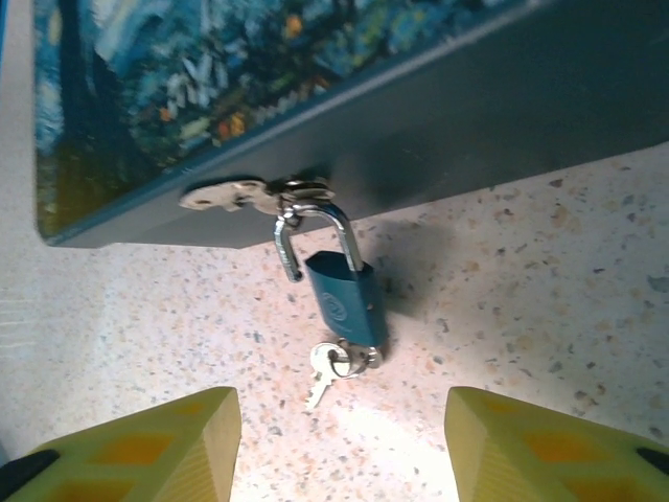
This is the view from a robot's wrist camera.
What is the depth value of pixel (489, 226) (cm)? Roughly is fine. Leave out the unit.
11
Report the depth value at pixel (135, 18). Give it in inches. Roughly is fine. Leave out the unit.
4
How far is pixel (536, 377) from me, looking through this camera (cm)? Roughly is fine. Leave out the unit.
10
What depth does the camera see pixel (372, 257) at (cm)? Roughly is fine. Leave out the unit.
14
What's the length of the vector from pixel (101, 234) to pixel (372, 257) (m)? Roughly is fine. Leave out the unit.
0.08
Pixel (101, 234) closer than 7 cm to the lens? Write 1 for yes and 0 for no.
0
